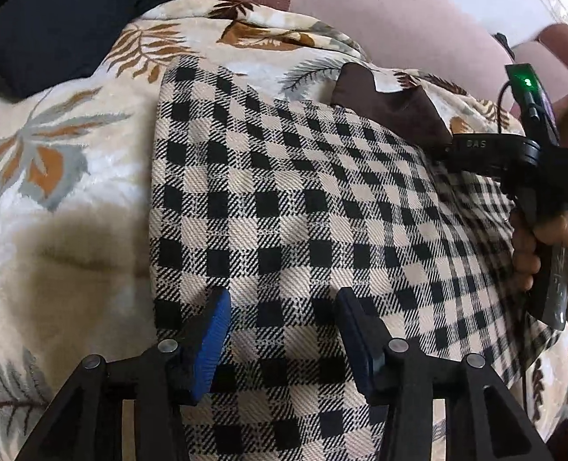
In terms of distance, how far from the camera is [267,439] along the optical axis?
91 mm

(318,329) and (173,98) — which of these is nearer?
(318,329)

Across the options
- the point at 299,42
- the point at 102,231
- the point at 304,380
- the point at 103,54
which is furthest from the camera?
the point at 299,42

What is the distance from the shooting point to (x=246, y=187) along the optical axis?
0.448ft

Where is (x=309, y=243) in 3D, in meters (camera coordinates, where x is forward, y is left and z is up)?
(0.129, -0.012, -0.006)

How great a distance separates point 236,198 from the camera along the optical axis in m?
0.133

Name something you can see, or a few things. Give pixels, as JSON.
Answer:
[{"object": "leaf-patterned blanket", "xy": [44, 176]}]

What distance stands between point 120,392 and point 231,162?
0.120 metres

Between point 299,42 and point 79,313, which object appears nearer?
point 79,313

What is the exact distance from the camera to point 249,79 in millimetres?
253

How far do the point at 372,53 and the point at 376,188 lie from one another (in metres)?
0.411

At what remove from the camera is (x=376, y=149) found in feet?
0.666

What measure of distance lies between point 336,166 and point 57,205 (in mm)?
181

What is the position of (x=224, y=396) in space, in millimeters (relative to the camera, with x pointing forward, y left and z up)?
(98, 25, -71)

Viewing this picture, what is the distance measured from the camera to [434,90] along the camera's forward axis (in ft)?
1.389

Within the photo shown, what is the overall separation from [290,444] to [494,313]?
0.184 meters

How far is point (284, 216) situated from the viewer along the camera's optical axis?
13.4 cm

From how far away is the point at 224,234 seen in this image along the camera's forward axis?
12.5 cm
